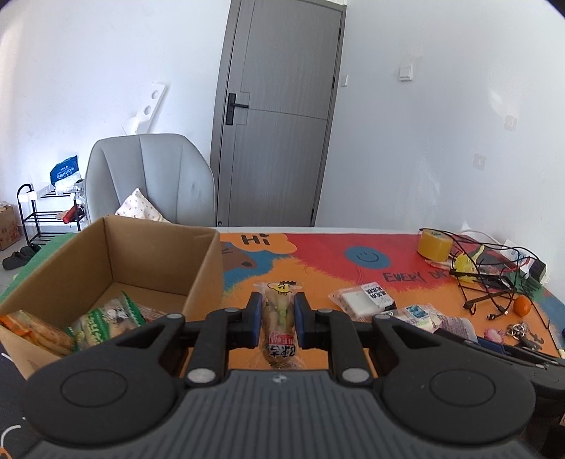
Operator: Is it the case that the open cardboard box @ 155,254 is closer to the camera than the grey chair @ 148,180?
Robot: Yep
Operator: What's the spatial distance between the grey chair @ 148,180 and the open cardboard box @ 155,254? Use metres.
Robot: 0.637
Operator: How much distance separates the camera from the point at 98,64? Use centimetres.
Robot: 120.3
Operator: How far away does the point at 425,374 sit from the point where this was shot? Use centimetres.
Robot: 5.4
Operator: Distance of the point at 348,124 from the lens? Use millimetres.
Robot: 1579
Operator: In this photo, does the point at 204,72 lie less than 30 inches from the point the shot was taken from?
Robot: Nope
